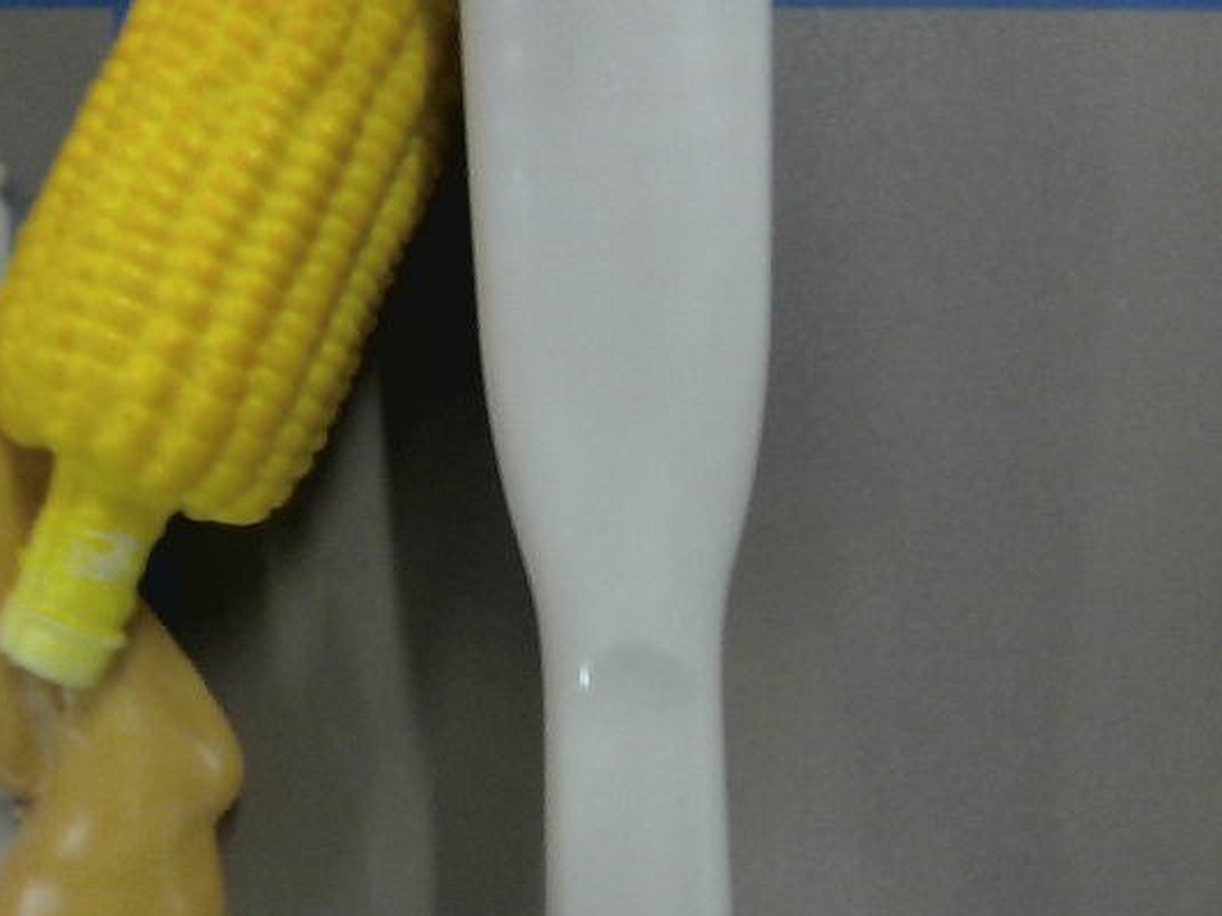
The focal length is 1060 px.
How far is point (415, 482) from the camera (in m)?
0.196
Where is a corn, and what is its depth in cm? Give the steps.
Position in the image: (215, 231)
Endpoints: (17, 244), (349, 380)
Size in pixels = √((349 − 17)² + (380 − 244)²) = 359 px
True size ≈ 5.1 cm
Distance = focal length × true size / size in pixels = 1060 × 5.1 / 359 = 15.1 cm
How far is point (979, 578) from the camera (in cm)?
19.6
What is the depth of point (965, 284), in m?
0.195
